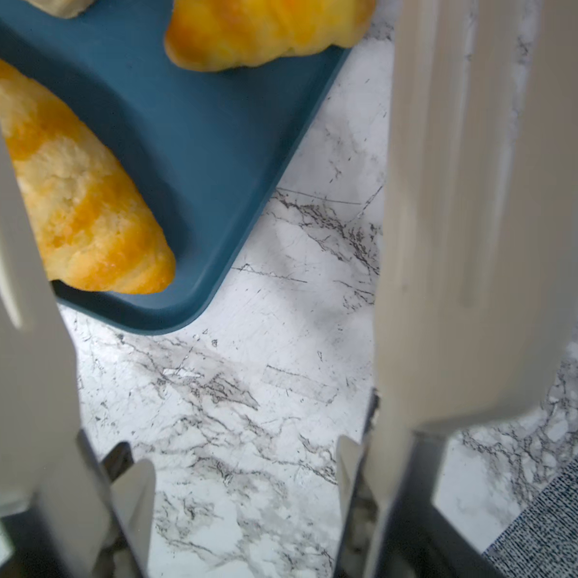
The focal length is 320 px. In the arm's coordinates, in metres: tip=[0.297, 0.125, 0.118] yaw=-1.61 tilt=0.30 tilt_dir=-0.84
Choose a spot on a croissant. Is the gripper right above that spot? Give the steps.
Croissant: pixel (220, 34)
Going straight down, the gripper lands at: (207, 321)
Error right in the image ≈ 0.005 m
Error up in the image ≈ 0.127 m
Image right, in the arm's axes = (cos(yaw), sin(yaw)) = (cos(-1.61), sin(-1.61)) = (-0.039, -0.999)
Image up, in the arm's axes = (-sin(yaw), cos(yaw)) = (0.999, -0.039)
Move = error right × image right + error up × image up = 0.005 × (-0.039, -0.999) + 0.127 × (0.999, -0.039) = (0.127, -0.010) m
New position = tip + move = (0.297, 0.125) + (0.127, -0.010) = (0.424, 0.115) m
Distance to move = √(0.127² + (-0.010)²) = 0.127 m
Lined up (within 0.02 m)? 0.127 ≥ 0.02, so no
